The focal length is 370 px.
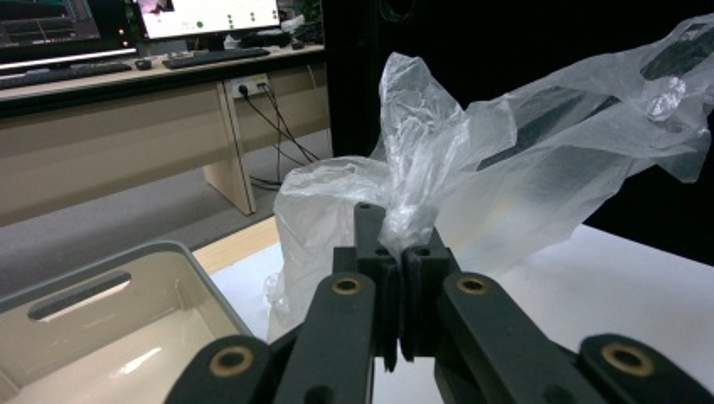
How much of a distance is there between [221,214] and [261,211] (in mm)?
233

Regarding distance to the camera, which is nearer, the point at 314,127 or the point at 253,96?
the point at 253,96

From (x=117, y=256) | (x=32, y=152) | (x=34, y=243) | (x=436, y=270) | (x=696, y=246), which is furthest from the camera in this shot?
(x=34, y=243)

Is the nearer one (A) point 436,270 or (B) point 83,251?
(A) point 436,270

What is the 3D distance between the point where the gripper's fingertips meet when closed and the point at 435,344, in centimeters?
4.1

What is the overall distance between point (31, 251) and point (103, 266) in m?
1.962

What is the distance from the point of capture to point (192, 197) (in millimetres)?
2203

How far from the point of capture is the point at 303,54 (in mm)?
1257

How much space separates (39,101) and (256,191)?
4.513 ft

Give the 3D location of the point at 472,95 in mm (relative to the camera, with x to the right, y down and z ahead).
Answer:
(400, -363, 1238)

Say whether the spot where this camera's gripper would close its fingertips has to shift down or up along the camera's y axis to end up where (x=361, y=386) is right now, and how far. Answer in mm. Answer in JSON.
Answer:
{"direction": "down", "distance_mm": 18}

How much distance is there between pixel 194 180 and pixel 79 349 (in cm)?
223.1

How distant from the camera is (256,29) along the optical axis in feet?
5.838

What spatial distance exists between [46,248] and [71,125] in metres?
0.867

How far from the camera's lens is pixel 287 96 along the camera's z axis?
70.80 inches

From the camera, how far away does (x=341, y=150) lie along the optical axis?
166.4cm

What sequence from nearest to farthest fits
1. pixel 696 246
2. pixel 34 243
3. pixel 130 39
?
pixel 696 246 < pixel 130 39 < pixel 34 243

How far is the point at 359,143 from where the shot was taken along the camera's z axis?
1.670 meters

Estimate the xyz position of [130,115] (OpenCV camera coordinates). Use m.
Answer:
(-0.880, -0.338, 1.419)

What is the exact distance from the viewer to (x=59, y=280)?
1.086 feet

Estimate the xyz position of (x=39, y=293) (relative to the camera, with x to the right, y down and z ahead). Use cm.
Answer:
(-28.3, 8.3, 32.5)

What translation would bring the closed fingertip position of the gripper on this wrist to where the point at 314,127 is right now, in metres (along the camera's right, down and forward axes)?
(-0.231, -0.408, 1.856)

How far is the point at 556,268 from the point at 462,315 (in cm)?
44.9

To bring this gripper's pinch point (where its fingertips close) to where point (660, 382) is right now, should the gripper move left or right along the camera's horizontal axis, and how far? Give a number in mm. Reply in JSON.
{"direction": "right", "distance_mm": 31}

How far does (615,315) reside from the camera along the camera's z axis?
377 millimetres

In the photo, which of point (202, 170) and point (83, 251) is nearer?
point (83, 251)

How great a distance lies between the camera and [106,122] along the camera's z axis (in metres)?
1.375
